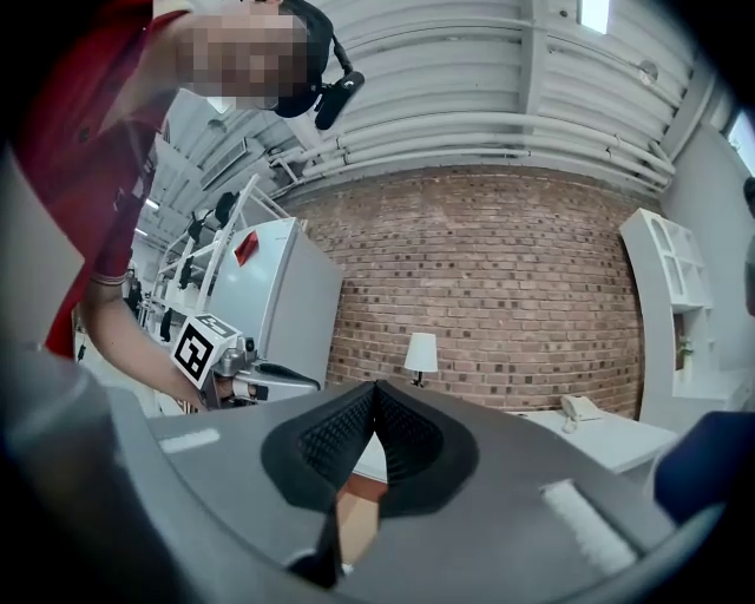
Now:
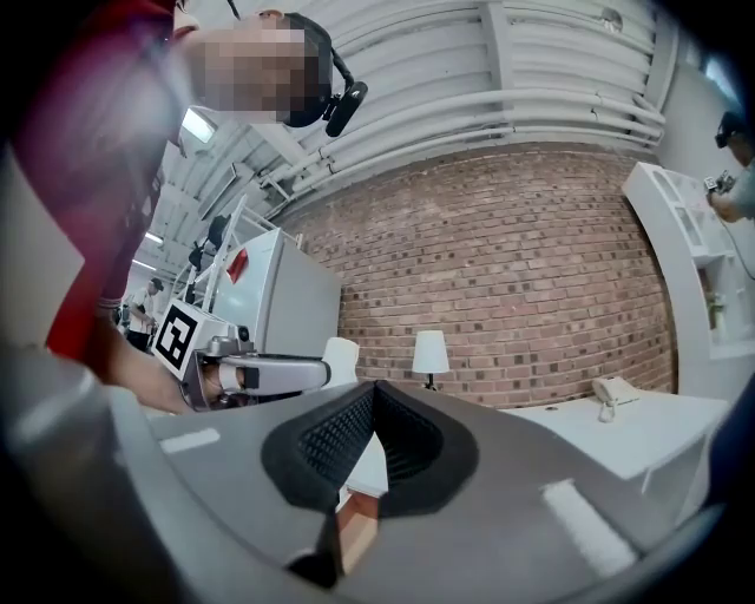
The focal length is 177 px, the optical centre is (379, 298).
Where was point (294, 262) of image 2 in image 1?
[304, 254]
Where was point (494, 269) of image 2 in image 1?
[489, 284]
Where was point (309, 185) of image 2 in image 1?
[320, 172]
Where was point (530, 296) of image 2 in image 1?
[516, 314]
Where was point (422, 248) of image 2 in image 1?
[425, 254]
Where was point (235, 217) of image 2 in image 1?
[244, 196]
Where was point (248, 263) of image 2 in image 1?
[258, 248]
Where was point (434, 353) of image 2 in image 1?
[426, 354]
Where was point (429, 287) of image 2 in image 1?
[427, 292]
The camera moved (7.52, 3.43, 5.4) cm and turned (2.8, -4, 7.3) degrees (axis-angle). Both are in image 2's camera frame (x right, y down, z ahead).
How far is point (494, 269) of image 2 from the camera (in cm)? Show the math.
In image 1: (489, 284)
Lens distortion: too large to triangulate
Depth by eye ~ 86.4 cm
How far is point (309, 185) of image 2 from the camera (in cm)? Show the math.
In image 1: (320, 172)
Lens distortion: too large to triangulate
Depth by eye ~ 149.9 cm
